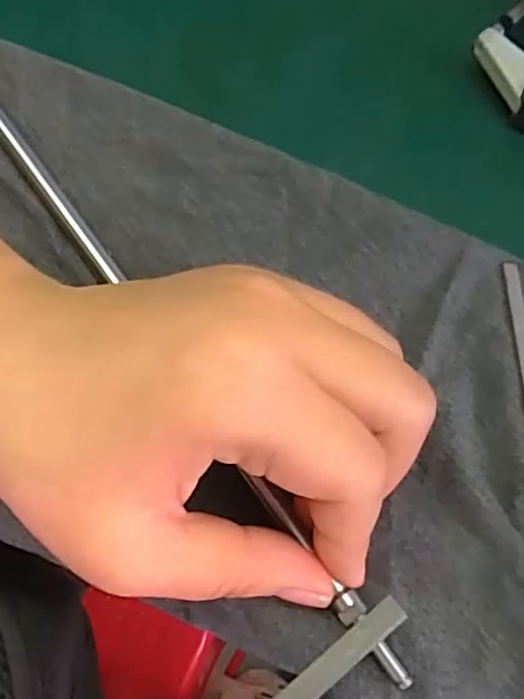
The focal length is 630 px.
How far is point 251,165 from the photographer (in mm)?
212

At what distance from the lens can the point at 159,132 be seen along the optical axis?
21.7 cm

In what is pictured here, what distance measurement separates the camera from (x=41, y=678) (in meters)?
0.270

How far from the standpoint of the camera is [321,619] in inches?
6.47

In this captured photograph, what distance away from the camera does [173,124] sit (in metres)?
0.218

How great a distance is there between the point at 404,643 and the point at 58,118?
0.199 metres

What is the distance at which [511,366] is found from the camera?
7.41 inches

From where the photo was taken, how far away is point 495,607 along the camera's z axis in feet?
0.533

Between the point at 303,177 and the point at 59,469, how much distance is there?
12.3cm

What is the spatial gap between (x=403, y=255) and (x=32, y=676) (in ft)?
0.755

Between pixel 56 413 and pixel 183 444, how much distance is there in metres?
0.029

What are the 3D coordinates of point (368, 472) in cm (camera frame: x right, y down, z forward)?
(2.3, 2.7, 13.5)

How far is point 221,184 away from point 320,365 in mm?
99

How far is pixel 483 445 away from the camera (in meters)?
0.181

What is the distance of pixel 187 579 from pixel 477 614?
0.256ft

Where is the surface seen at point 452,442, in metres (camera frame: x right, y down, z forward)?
(0.053, 0.026, 0.176)

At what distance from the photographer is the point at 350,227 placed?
0.203 meters

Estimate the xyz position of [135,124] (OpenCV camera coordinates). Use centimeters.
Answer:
(-4.3, -7.6, 21.9)
